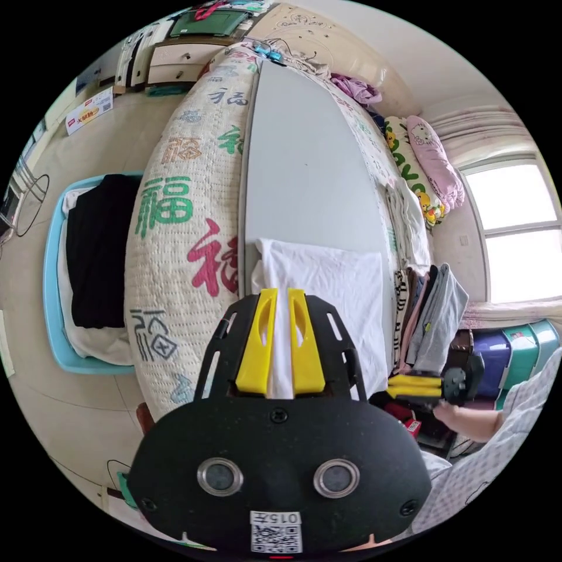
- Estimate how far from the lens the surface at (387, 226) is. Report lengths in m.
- 0.436 meters
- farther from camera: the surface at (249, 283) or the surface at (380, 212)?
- the surface at (380, 212)
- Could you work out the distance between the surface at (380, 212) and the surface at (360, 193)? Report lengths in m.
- 0.120 meters
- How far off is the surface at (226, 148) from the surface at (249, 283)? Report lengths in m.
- 0.224 meters
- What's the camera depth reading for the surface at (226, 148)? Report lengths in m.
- 0.200 meters
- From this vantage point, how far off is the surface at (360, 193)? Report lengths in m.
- 0.347 meters
